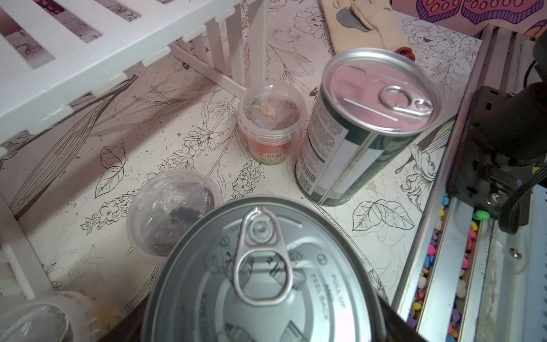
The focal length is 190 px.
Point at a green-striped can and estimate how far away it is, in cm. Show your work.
Location: (379, 99)
Edge pixels: (321, 84), (390, 161)
Span in pixels = √((390 - 321)² + (161 - 84)²) = 103 px
True span ≈ 6.9 cm
Depth = focal length · true span / span in pixels = 190 · 6.9 / 103 = 12.7 cm
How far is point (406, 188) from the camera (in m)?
0.22
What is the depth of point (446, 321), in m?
0.17
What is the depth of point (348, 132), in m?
0.12
